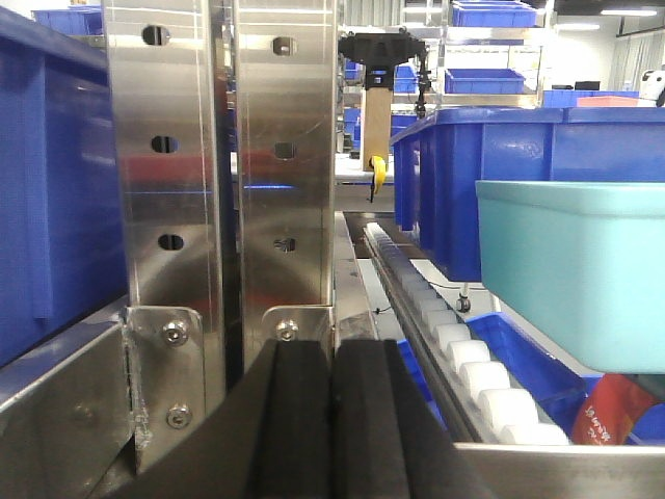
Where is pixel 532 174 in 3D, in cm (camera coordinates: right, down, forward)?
(20.3, -4.8, 48.2)

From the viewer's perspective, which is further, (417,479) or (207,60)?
(207,60)

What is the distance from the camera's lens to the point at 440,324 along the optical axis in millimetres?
405

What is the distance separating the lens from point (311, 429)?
87 mm

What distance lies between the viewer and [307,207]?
0.261 m

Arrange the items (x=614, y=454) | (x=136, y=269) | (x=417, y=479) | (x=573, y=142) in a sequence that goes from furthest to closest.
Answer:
(x=573, y=142) > (x=136, y=269) > (x=614, y=454) > (x=417, y=479)

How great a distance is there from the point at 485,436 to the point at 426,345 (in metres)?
0.117

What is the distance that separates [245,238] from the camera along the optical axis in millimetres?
258

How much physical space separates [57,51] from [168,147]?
70mm

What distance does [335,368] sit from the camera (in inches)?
4.11

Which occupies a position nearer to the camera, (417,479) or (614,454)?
(417,479)

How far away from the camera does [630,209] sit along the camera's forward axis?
0.864ft

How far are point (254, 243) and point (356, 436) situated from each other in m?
0.182

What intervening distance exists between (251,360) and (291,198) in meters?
0.091

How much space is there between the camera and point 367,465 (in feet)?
0.249

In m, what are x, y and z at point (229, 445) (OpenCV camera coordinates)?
(-0.013, 0.034, 0.079)

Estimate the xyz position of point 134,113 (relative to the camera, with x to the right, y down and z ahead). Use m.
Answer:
(-0.087, -0.053, 0.249)

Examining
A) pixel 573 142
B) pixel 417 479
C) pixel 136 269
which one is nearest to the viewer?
pixel 417 479

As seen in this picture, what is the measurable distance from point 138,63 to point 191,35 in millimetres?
30

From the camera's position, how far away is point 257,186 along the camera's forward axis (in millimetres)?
257

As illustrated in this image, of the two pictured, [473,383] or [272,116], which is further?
[473,383]

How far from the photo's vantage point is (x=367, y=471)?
75mm

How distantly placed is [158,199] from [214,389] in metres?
0.107
